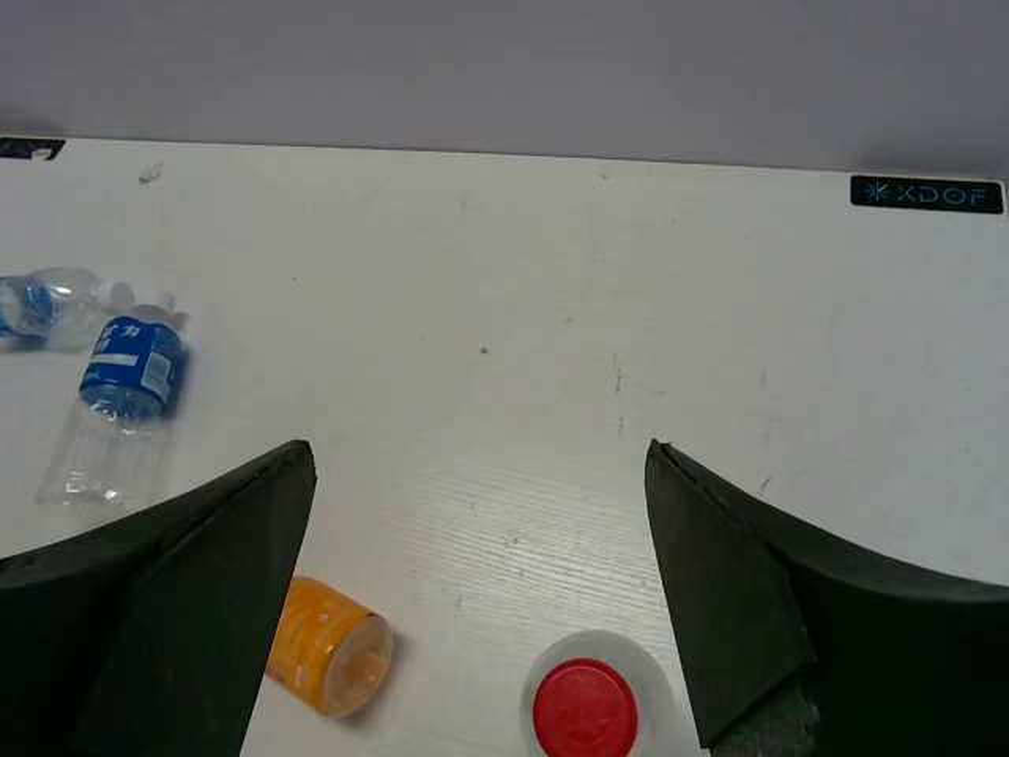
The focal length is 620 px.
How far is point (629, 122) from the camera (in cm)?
53.6
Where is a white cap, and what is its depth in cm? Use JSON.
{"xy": [114, 292], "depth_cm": 59.6}
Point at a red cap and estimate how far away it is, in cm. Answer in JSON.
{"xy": [584, 705], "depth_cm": 18.2}
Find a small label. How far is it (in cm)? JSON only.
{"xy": [137, 355], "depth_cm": 50.3}
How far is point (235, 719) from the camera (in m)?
0.11
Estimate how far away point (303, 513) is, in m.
0.14
